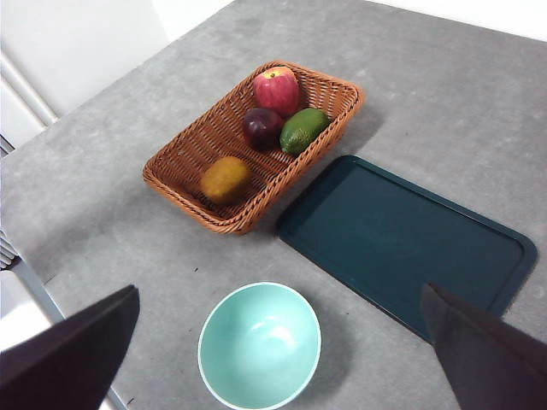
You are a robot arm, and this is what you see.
camera depth of pixel (478,185) (centimeters) = 48.4
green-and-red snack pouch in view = No.
the basket at (184,166) camera range (centimeters) = 57.4
